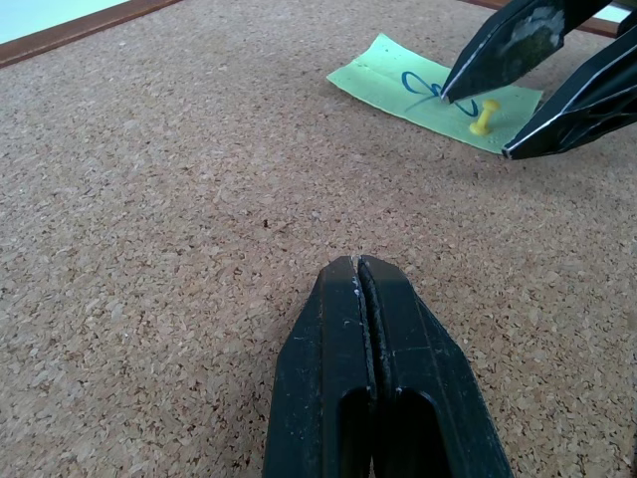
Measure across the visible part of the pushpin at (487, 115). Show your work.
True size ≈ 1.5 cm
Endpoints: (476, 134), (496, 101)
Size in pixels = √((496 - 476)² + (134 - 101)²) = 39 px
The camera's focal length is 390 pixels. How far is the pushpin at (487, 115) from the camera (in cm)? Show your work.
Depth = focal length × true size / size in pixels = 390 × 1.5 / 39 = 15.0 cm
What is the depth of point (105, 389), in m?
0.089
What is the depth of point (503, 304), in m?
0.107
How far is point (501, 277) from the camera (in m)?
0.113
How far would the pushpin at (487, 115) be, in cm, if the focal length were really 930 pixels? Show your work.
Depth = focal length × true size / size in pixels = 930 × 1.5 / 39 = 35.8 cm
